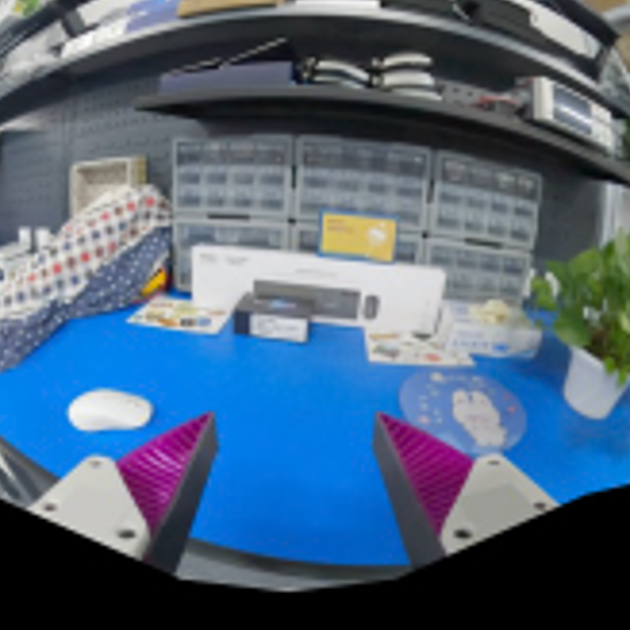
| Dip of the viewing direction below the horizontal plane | 24 deg |
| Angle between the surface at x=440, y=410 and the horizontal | 1 deg |
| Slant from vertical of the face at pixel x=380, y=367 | 90 deg |
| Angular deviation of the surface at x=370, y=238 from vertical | 2 deg |
